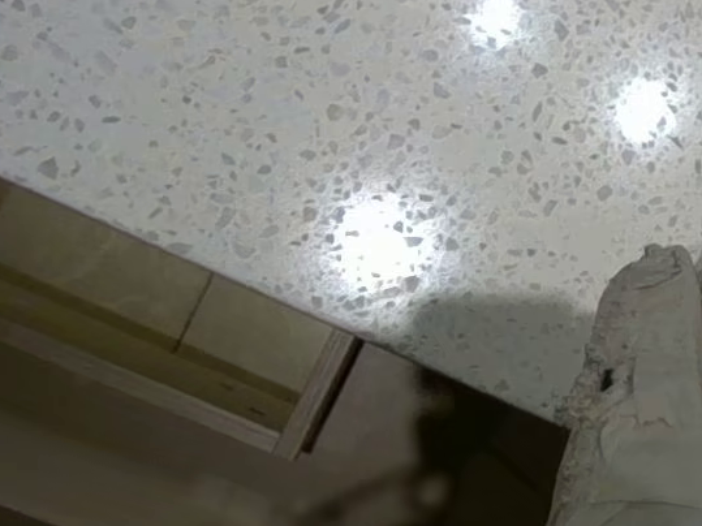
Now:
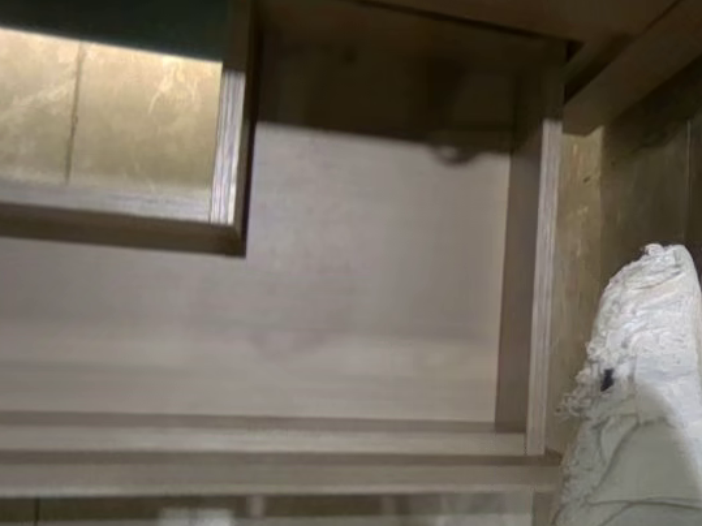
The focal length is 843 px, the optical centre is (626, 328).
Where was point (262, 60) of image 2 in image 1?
hidden
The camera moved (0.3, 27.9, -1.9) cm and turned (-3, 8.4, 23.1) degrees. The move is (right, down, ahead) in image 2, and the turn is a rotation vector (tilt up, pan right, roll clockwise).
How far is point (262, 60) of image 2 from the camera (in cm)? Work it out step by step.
In image 1: hidden, so can't triangulate
Estimated depth ≈ 78.7 cm
